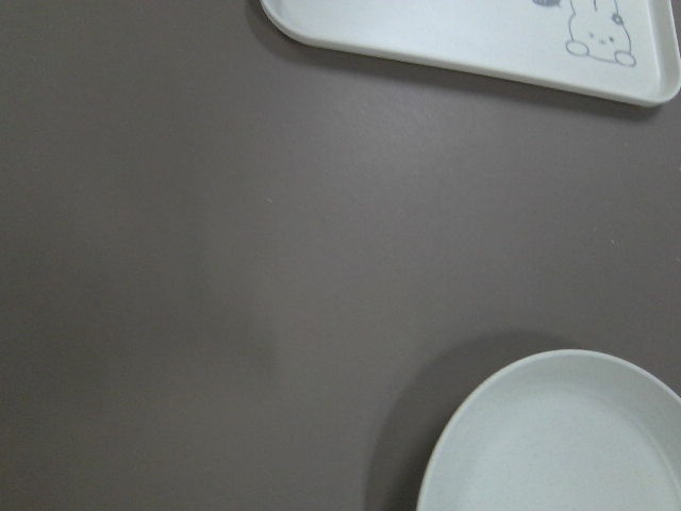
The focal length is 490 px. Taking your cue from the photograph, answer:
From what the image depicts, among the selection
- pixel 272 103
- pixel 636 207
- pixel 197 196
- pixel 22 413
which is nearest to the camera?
pixel 22 413

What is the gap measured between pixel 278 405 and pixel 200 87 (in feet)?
0.58

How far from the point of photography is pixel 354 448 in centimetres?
25.1

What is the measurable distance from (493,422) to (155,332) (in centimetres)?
18.0

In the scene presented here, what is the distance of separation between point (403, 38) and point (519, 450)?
254 mm

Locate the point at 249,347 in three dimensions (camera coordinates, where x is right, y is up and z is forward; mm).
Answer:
(-46, -45, 250)

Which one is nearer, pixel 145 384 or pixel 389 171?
pixel 145 384

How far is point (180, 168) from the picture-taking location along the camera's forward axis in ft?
0.86

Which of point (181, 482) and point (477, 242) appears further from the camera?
point (477, 242)

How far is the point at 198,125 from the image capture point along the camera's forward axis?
27.0cm

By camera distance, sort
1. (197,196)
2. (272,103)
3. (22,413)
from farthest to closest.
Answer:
(272,103)
(197,196)
(22,413)

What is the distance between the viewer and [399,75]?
1.013ft

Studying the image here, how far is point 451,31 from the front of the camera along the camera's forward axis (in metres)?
0.32

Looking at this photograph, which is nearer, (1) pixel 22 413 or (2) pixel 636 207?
(1) pixel 22 413

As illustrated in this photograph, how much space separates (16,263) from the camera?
233 millimetres

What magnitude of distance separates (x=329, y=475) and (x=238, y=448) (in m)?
0.05

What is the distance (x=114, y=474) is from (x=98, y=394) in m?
0.04

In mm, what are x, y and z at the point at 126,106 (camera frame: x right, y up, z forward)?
(-114, 80, 262)

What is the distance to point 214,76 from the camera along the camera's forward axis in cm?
27.8

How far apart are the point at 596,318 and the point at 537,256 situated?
5.3cm

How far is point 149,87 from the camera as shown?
0.27m

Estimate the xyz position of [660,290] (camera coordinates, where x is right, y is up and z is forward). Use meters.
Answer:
(0.207, -0.021, 0.321)

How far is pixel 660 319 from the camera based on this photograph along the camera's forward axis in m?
0.32
